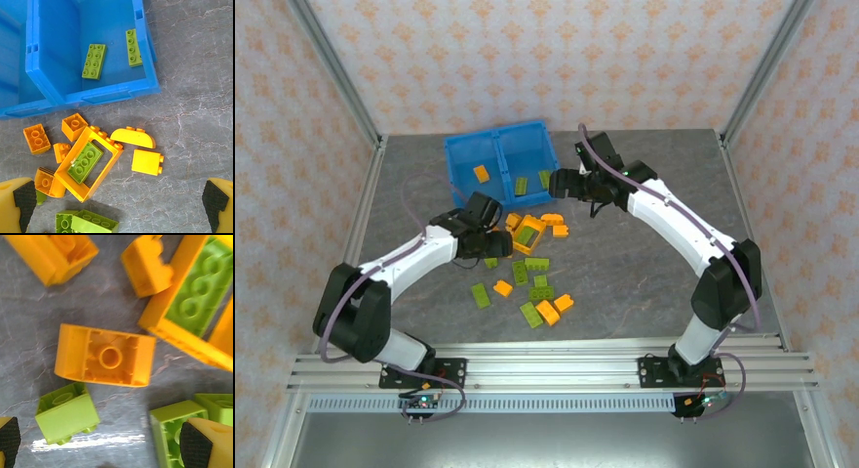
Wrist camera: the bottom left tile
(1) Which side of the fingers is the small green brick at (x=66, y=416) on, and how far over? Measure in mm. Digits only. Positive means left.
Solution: 18
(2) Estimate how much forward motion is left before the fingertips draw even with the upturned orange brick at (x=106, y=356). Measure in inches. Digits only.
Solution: 2.2
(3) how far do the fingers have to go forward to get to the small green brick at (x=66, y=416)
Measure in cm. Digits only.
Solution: 2.7
